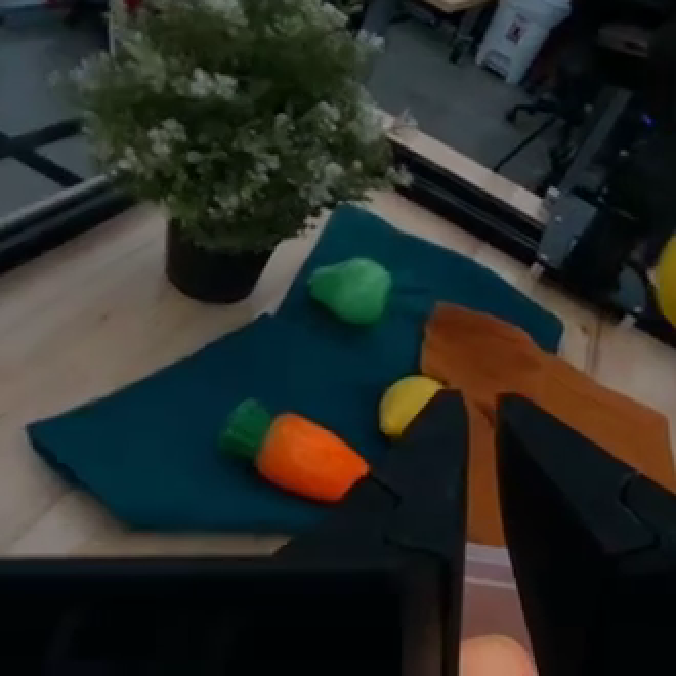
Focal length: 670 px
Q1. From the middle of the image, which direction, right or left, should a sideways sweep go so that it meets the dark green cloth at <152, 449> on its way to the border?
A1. left

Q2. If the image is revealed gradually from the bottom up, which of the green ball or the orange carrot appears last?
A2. the green ball

